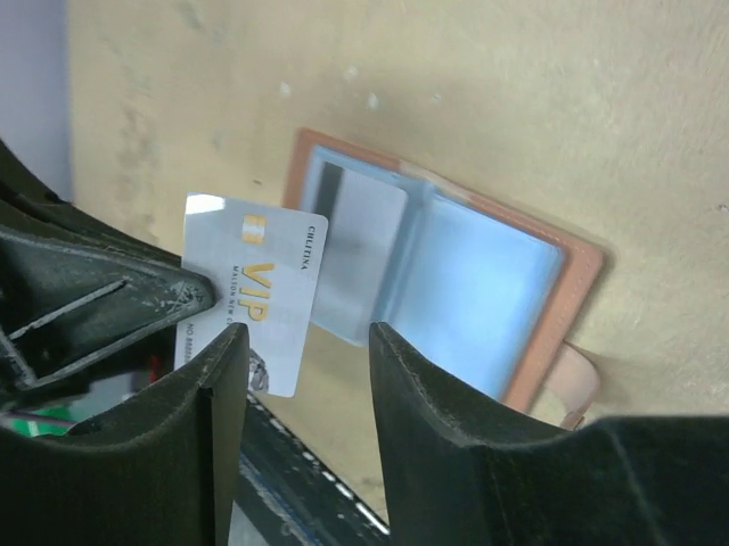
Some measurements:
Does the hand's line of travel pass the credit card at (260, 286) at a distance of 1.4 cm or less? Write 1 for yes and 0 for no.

0

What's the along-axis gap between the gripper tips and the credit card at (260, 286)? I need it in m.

About 0.040 m.

